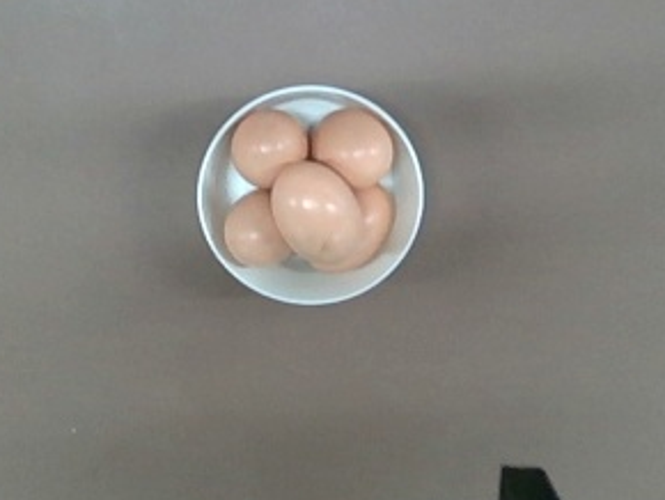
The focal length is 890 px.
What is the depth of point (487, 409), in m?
0.546
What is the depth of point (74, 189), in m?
0.515
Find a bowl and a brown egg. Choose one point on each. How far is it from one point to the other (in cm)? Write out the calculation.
Bowl: pixel (290, 283), depth ≈ 48.6 cm
Brown egg: pixel (269, 141), depth ≈ 45.8 cm
Offset across the image ≈ 7.8 cm
Depth offset = 48.6 - 45.8 = 2.8 cm
Total distance = sqrt(offset across the image^2 + depth offset^2) = sqrt(7.8^2 + 2.8^2) = 8.3 cm
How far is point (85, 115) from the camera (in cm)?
50.6
